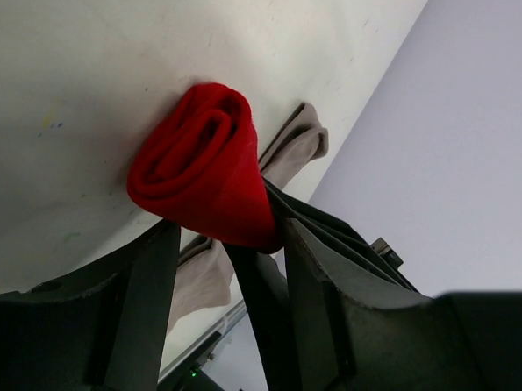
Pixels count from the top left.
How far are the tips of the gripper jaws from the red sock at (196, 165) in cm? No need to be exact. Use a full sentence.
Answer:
Measured from the fingertips, the red sock at (196, 165) is 4 centimeters away.
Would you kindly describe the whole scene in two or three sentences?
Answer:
The view looks down at a pale, slightly marked surface, with black gripper fingers reaching in from the bottom. A rolled or folded piece of bright red fabric is at the fingers, and greyish-beige fabric lies partly hidden behind them. Beyond the edge of the surface is a plain, pale greyish area.
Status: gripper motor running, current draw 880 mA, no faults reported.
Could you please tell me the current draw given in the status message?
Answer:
880 mA
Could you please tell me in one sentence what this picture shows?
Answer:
A dark gripper is at a rolled-up piece of red fabric above a pale surface, with greyish-beige fabric lying nearby.
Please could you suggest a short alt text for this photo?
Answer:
Black gripper at rolled red fabric
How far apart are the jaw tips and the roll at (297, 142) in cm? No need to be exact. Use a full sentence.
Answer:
Distance from the claw tips to the roll at (297, 142) is estimated at 13 centimeters.
